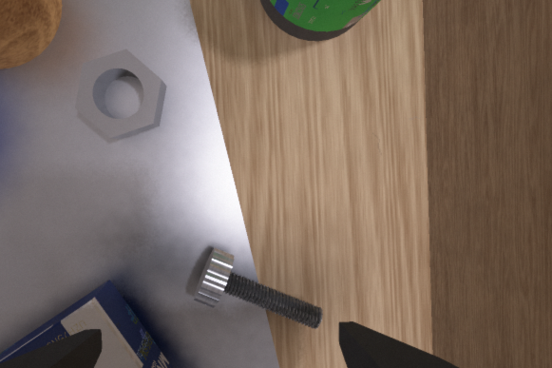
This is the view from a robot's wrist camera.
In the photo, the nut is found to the left of the gripper.
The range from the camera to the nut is 17 centimeters.
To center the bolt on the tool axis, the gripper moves 1 centimeter to the right and 1 centimeter up.
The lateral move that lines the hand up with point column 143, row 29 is 4 centimeters to the left.
